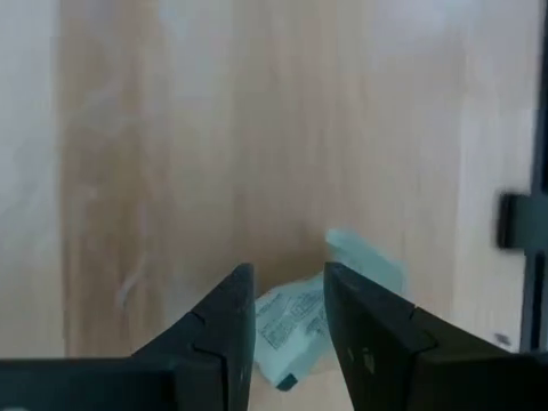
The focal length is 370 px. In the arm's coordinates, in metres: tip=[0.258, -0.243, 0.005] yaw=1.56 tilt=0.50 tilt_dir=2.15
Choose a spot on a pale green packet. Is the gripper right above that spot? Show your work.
Pale green packet: at (364, 262)
Where the gripper would land: (277, 269)
Error right in the image ≈ 0.033 m
Error up in the image ≈ -0.001 m
Image right, in the arm's axes = (cos(yaw), sin(yaw)) = (cos(1.56), sin(1.56)) = (0.011, 1.000)
Image up, in the arm's axes = (-sin(yaw), cos(yaw)) = (-1.000, 0.011)
Move = error right × image right + error up × image up = 0.033 × (0.011, 1.000) + (-0.001) × (-1.000, 0.011) = (0.001, 0.033) m
New position = tip + move = (0.258, -0.243) + (0.001, 0.033) = (0.259, -0.210) m
Length of the move = √(0.001² + 0.033²) = 0.033 m
Lined up (within 0.02 m)? 0.033 ≥ 0.02, so no
